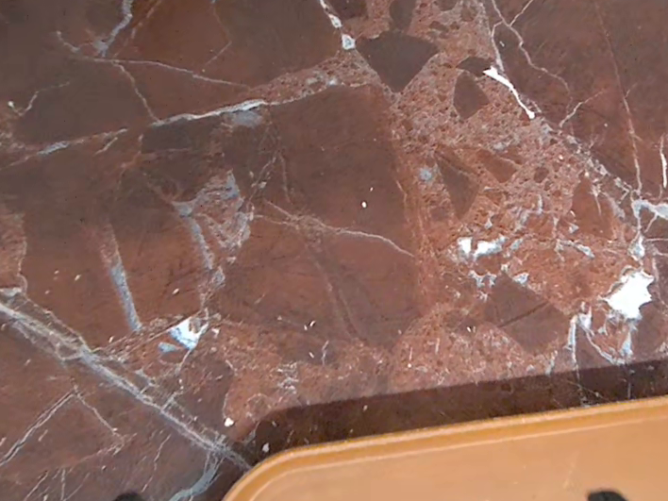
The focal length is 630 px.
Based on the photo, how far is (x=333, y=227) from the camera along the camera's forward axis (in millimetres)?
244

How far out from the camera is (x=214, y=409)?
9.26 inches

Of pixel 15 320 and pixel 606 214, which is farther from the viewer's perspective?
pixel 606 214

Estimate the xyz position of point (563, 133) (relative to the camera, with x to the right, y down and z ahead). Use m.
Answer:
(0.096, -0.046, 0.256)

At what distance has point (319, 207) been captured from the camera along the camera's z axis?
9.59 inches

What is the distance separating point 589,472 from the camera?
24.4 centimetres

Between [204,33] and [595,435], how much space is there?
20.8 cm

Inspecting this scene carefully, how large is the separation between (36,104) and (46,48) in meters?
0.020

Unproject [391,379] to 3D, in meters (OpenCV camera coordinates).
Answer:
(0.022, 0.043, 0.242)

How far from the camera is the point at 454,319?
246mm

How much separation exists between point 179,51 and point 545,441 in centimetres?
19.6

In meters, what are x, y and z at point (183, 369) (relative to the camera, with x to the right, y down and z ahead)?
(-0.052, 0.038, 0.235)

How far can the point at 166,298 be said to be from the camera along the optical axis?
0.774 ft

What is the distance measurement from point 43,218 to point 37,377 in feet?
0.168

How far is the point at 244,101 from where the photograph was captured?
0.798 feet

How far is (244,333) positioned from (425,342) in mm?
67

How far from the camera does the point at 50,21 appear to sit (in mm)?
238

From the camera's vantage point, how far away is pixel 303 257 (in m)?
0.242

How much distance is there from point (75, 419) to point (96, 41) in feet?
0.418

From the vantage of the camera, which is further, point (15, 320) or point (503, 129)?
point (503, 129)

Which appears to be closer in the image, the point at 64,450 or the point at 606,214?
the point at 64,450
